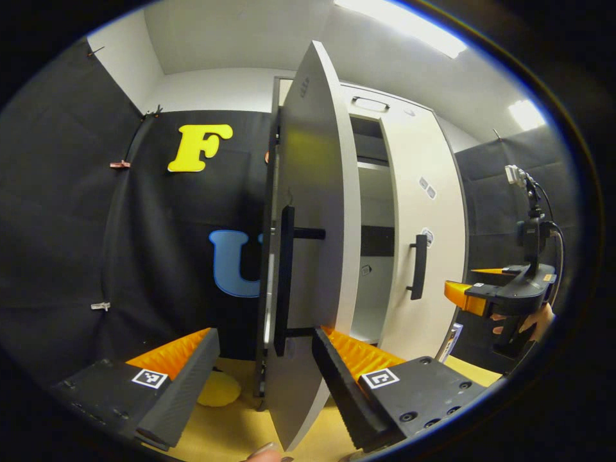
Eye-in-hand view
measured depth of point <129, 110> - 56 centimeters
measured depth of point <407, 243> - 38 centimeters
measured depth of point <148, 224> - 70 centimeters
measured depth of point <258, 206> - 90 centimeters
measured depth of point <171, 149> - 77 centimeters
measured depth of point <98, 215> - 51 centimeters
